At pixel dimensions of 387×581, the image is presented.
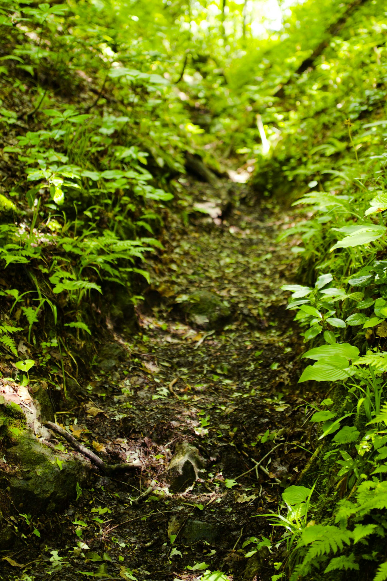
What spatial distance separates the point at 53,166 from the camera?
15.3ft

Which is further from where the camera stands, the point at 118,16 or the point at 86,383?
the point at 118,16

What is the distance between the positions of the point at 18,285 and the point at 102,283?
87cm

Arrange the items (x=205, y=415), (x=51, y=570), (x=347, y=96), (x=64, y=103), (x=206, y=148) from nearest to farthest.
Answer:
(x=51, y=570) < (x=205, y=415) < (x=64, y=103) < (x=347, y=96) < (x=206, y=148)

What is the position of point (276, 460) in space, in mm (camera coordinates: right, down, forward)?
(519, 1025, 3640)

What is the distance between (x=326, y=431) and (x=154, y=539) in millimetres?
1180

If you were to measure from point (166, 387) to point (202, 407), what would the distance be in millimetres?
342

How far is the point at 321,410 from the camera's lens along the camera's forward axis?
11.7 feet

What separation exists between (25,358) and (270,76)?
26.9ft

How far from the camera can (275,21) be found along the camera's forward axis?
40.8 ft

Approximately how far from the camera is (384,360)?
8.56 ft

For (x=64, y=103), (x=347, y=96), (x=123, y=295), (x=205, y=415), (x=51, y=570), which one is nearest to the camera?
(x=51, y=570)

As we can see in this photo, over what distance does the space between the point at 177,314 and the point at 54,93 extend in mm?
2788

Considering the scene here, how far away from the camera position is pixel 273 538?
317 centimetres

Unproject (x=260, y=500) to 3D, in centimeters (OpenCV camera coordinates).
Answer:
(39, 118, 345)

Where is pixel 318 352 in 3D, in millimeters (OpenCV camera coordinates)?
(639, 302, 2912)

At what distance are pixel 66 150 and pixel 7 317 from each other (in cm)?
204

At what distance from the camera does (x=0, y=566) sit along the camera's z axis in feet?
9.51

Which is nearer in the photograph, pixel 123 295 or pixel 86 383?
pixel 86 383

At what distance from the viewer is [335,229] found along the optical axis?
315 centimetres

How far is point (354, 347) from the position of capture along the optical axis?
277 centimetres

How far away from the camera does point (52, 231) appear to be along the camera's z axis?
443cm
